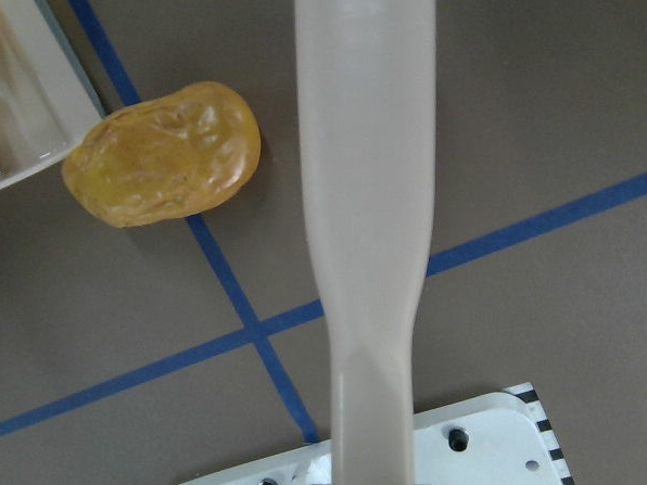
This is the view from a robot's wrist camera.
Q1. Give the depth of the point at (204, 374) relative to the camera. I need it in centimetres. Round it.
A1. 31 centimetres

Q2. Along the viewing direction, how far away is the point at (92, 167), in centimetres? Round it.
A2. 22 centimetres

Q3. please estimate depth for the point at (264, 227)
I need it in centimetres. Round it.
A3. 27 centimetres

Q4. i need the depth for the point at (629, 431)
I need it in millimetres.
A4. 264 millimetres

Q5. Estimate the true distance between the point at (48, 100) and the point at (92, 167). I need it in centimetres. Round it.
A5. 8 centimetres

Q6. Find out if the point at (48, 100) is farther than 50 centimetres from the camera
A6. no

